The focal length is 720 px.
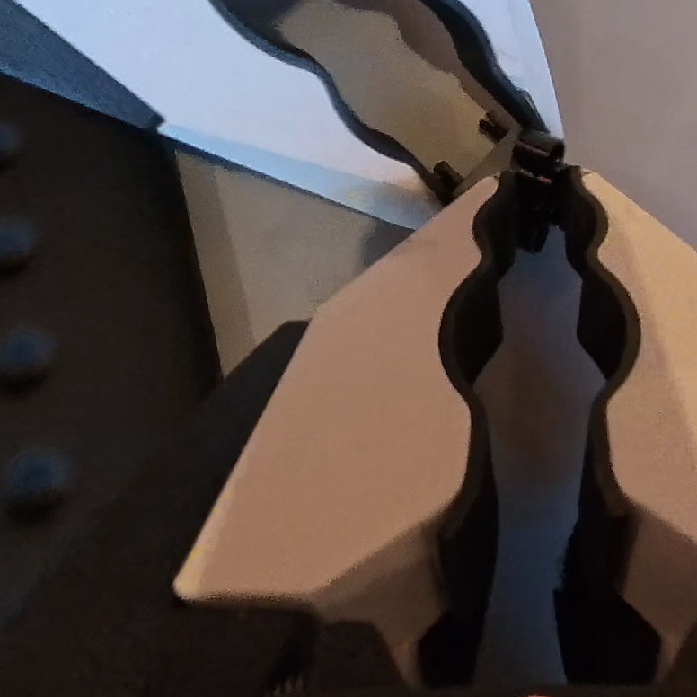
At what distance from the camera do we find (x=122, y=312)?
14.9 cm

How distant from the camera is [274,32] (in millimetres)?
176

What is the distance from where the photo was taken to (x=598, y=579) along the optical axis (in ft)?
0.449

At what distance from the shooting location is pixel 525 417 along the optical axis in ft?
0.482

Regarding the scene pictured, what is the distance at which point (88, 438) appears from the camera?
0.466ft

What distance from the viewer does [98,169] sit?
6.14 inches

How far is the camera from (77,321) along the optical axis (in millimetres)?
148

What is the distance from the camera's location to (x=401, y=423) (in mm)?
83
